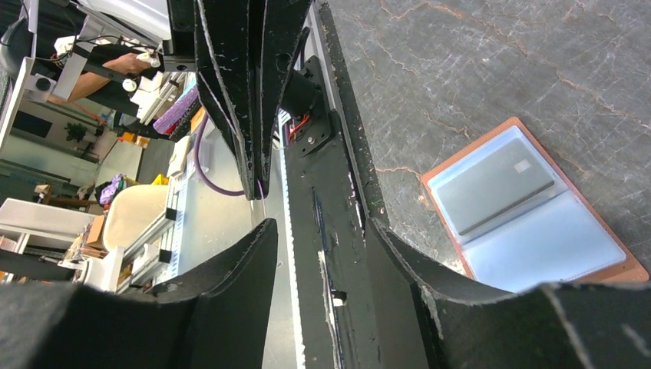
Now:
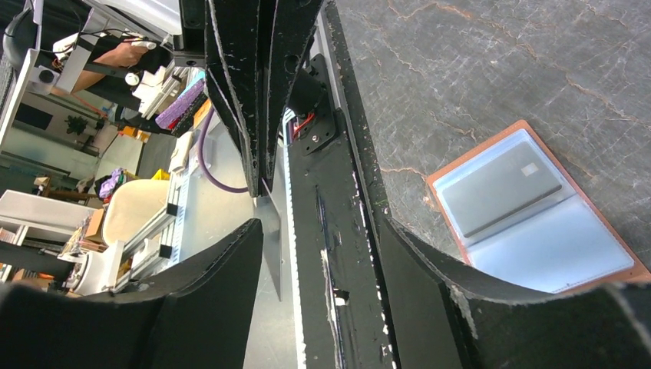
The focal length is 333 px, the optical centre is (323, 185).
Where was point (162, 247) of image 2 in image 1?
[161, 251]
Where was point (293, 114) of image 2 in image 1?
[289, 117]
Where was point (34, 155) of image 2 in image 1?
[34, 163]
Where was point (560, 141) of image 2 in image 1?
[551, 137]
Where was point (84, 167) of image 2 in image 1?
[85, 173]
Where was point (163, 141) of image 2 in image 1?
[162, 146]
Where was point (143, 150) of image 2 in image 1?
[142, 155]
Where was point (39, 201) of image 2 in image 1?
[40, 209]
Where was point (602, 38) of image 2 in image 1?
[591, 34]
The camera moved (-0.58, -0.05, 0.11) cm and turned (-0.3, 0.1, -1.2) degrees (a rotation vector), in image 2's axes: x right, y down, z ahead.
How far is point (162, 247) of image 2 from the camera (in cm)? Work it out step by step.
Same point in image 1: (161, 251)
Lens distortion: small
With the camera's turn undone = (161, 251) rotated by (0.3, -0.1, 1.2) degrees = (159, 246)
Disparity in x = 159 - 162 = -3 px, too small to triangulate
Estimated depth ~ 72.5 cm
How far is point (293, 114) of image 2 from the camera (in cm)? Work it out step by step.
Same point in image 1: (289, 117)
Lens distortion: small
With the camera's turn undone = (289, 117) rotated by (0.3, -0.1, 1.2) degrees = (290, 114)
Disparity in x = 290 - 293 = -3 px, too small to triangulate
Estimated depth ~ 57.3 cm
